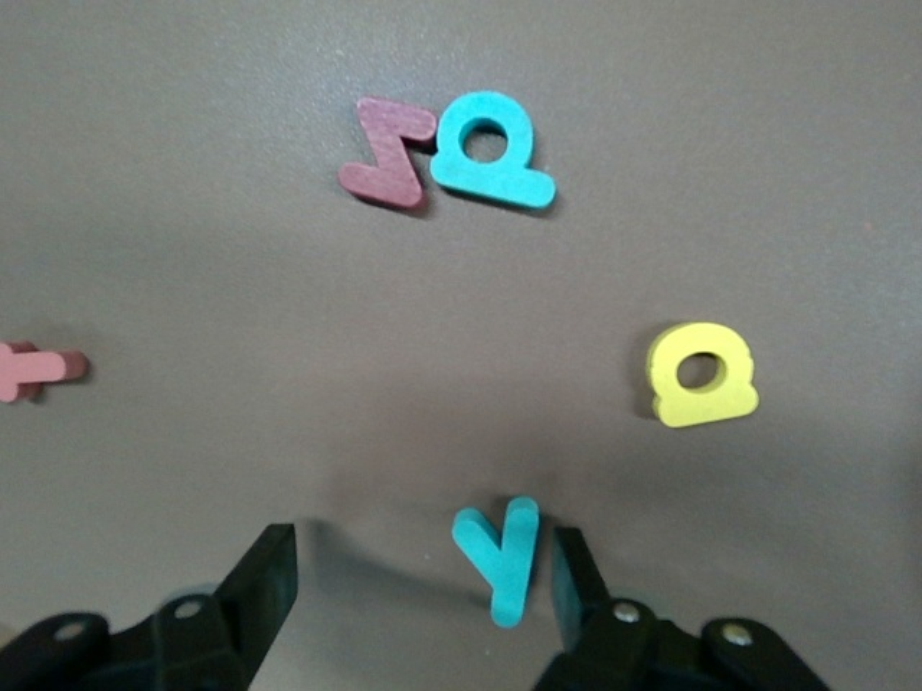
Input: If the end effector should aim straight at the teal letter at column 490, row 148, what in-plane move is needed?
Output: 1.7 centimeters right / 11.3 centimeters up.
Input: distance camera the teal letter at column 490, row 148
Output: Approx. 14.4 centimeters.
